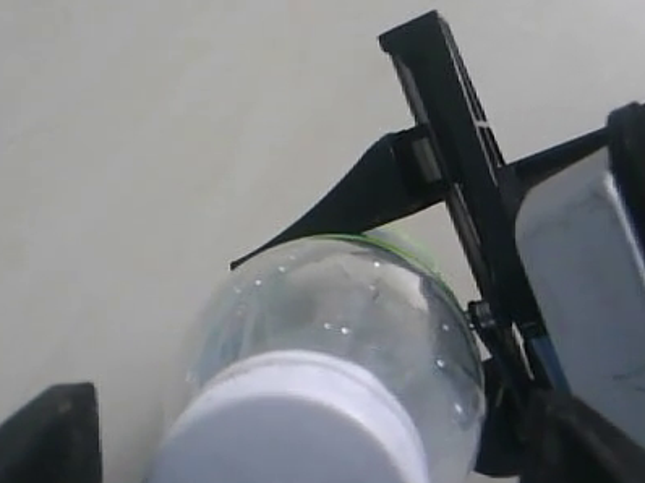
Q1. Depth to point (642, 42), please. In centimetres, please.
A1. 36.1 centimetres

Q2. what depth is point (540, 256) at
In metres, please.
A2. 0.160 metres

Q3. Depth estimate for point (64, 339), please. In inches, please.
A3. 12.8 inches

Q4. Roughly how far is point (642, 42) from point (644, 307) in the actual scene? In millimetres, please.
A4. 248 millimetres

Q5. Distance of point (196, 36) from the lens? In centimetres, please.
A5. 36.1 centimetres

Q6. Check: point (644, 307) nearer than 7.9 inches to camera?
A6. yes

